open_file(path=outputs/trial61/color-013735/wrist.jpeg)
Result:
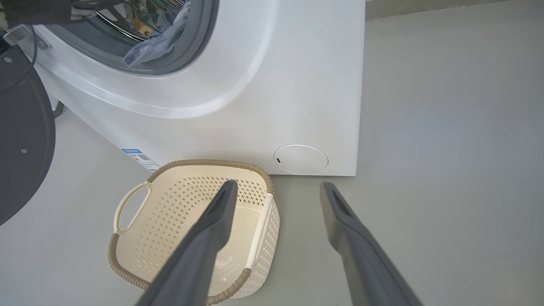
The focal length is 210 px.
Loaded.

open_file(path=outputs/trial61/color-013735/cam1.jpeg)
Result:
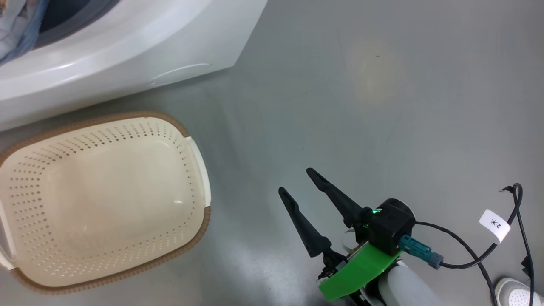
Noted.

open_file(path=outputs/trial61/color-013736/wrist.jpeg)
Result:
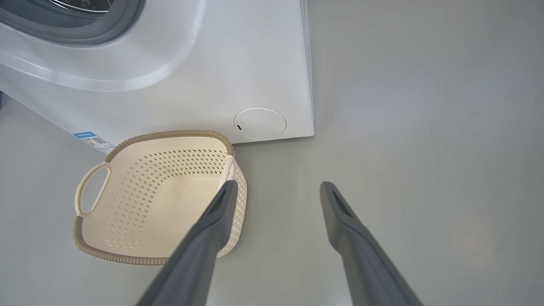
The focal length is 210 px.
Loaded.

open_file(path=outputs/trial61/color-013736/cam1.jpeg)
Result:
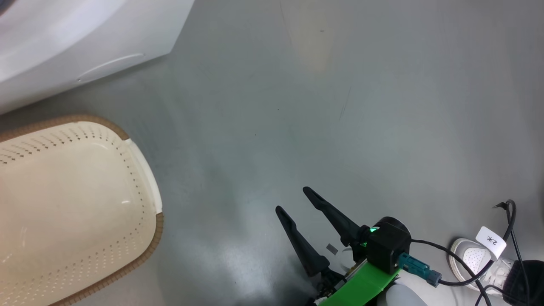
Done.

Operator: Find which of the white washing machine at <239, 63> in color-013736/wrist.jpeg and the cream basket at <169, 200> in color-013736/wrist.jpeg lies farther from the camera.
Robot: The cream basket
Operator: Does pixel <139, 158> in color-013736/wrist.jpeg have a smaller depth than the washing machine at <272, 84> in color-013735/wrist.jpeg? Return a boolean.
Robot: False
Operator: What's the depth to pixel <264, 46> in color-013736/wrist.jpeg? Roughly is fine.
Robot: 28 centimetres
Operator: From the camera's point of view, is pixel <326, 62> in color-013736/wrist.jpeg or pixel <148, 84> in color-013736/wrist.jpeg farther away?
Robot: Pixel <326, 62> in color-013736/wrist.jpeg
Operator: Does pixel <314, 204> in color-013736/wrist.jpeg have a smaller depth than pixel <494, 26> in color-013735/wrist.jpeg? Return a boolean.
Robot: True
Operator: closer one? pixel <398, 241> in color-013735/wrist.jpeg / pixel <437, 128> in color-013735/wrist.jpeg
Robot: Pixel <398, 241> in color-013735/wrist.jpeg
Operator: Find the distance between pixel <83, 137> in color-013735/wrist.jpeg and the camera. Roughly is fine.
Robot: 90 centimetres
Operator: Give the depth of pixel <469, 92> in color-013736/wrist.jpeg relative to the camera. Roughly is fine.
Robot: 42 centimetres
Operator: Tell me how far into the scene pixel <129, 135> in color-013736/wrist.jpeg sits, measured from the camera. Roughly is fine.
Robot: 48 centimetres
